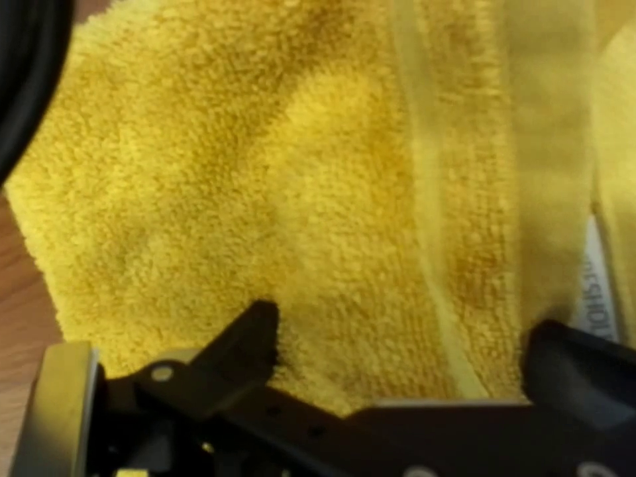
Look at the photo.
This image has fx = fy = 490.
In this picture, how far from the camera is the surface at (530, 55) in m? 0.122 m.
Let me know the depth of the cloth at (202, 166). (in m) 0.146 m.
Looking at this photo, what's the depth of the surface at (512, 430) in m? 0.090 m.
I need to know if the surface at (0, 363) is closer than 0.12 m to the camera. No.
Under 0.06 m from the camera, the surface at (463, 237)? No.
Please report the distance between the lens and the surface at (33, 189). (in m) 0.156 m.
